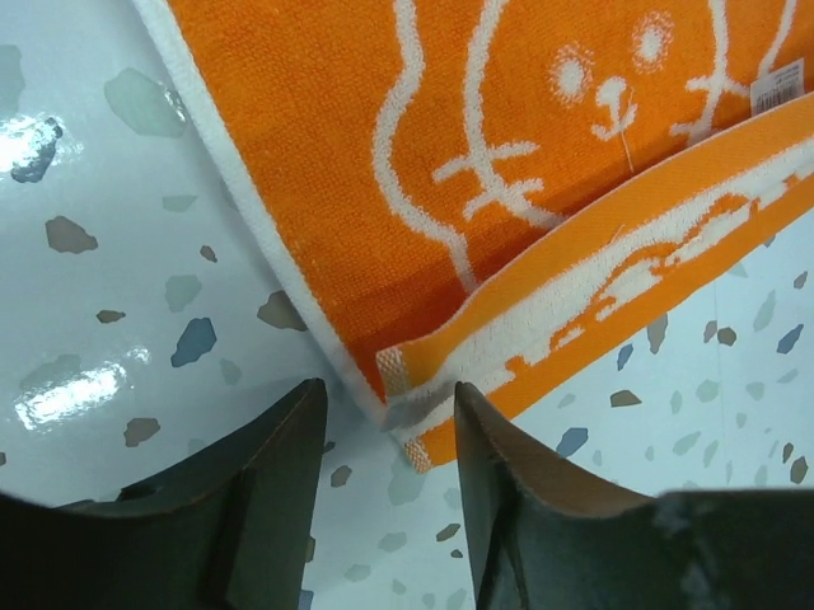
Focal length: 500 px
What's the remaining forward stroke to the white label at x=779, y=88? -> 10.7 cm.
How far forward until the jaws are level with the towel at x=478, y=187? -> 4.8 cm forward.
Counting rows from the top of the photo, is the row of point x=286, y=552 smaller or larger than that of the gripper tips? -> The row number is larger for point x=286, y=552.
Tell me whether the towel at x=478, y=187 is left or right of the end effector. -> Confirmed: right.
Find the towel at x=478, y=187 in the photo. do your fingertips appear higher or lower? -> The fingertips are lower in the photo.
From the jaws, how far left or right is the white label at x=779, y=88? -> Estimate: 14.9 cm to the right.
